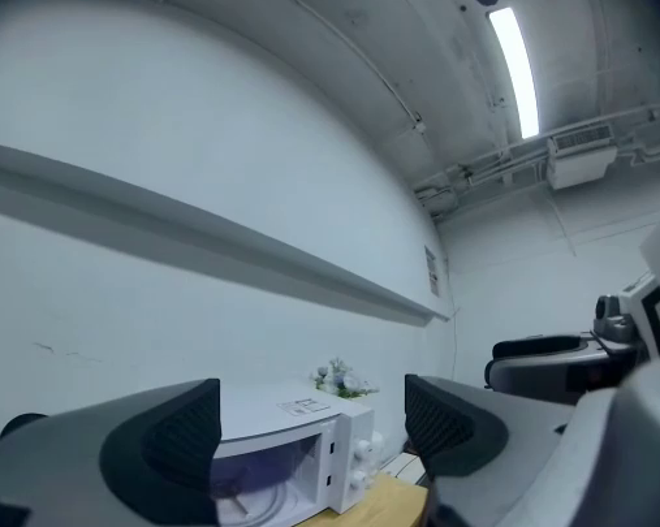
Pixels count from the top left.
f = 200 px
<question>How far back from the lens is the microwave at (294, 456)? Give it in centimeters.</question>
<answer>30.2 centimeters</answer>
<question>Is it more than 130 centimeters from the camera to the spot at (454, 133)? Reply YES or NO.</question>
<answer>YES</answer>
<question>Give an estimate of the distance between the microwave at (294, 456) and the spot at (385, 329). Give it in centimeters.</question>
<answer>123.5 centimeters</answer>
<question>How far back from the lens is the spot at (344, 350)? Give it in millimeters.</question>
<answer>1044 millimeters</answer>
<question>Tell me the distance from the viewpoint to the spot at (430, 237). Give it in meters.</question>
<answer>2.585 meters</answer>
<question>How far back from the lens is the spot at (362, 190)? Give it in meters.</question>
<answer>1.390 meters</answer>
